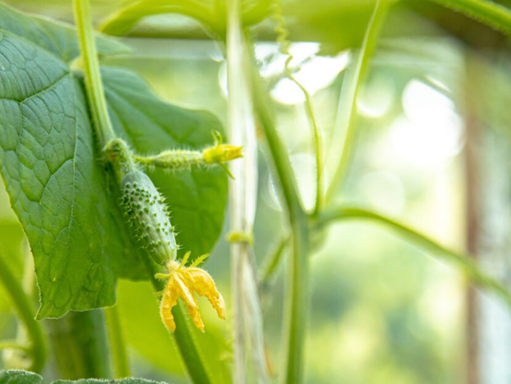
The width across the flower petal at column 168, row 304 works out to 0.6 centimeters.
The withered yellow flower at column 187, row 290 lies at a distance from the young cucumber fruit at column 148, row 216 of about 3.4 centimeters.
Taking its longest dimension, the young cucumber fruit at column 148, row 216 measures about 3.9 centimeters.
Edge to edge, the young cucumber fruit at column 148, row 216 spans 1.5 centimeters.
The real width of the withered yellow flower at column 187, row 290 is roughly 2.7 centimeters.
The young cucumber fruit at column 148, row 216 has a depth from the camera of 37.4 centimeters.
